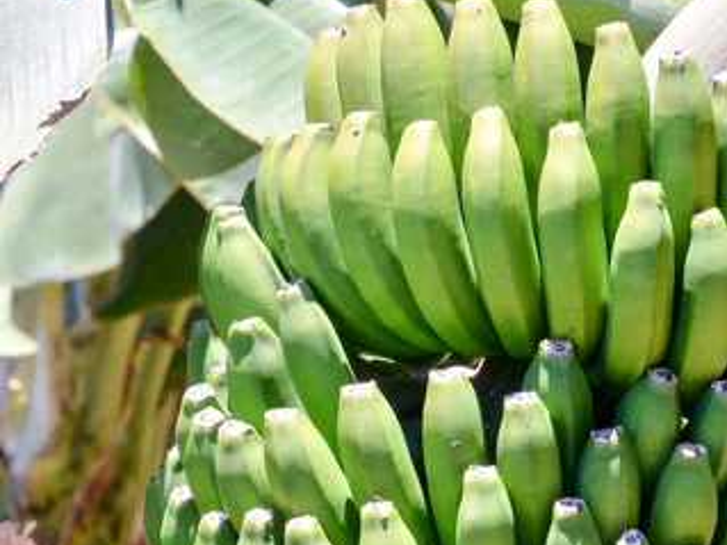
point-to-point distance the drooping leaf at (219,46)–the green banana at (502,233) ... 0.7 m
